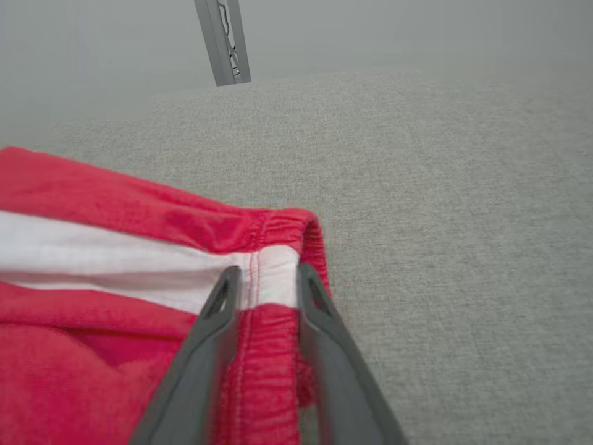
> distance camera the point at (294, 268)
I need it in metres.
The depth of the point at (294, 268) is 0.100 m.
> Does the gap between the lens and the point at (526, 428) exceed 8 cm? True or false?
True
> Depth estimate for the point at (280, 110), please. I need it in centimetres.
The camera sees the point at (280, 110) at a depth of 24.1 cm.
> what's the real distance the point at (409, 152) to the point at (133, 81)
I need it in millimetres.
The point at (133, 81) lies at a distance from the point at (409, 152) of about 571 mm.
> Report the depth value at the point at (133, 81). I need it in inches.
The distance between the lens and the point at (133, 81) is 22.2 in.
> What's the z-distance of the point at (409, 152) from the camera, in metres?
Along the camera's viewing axis, the point at (409, 152) is 0.195 m out.
